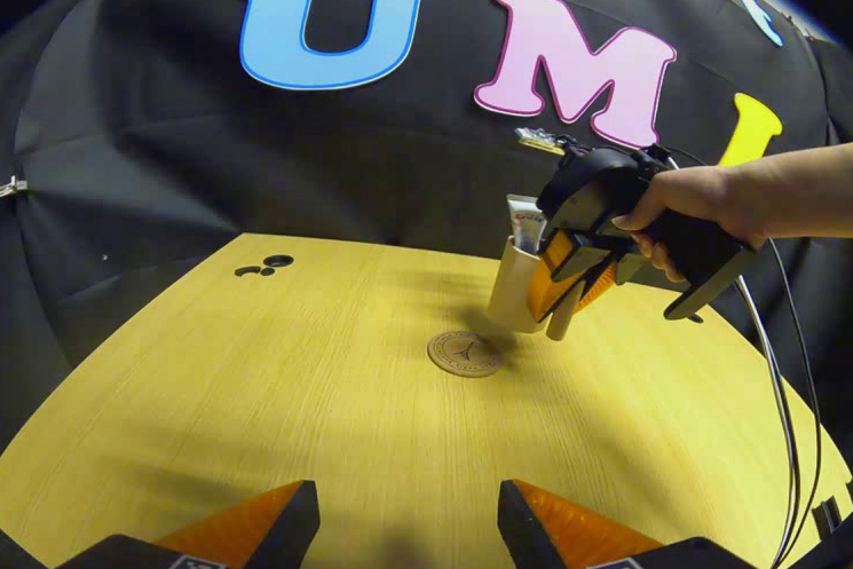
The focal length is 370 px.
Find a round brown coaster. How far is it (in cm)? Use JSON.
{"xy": [464, 353], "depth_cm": 43.0}
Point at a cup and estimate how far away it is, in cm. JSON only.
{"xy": [514, 290], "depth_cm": 38.7}
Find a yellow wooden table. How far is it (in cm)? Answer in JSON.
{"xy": [278, 411], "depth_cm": 30.8}
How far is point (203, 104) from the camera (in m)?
0.436
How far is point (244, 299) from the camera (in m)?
0.471
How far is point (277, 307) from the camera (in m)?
0.465
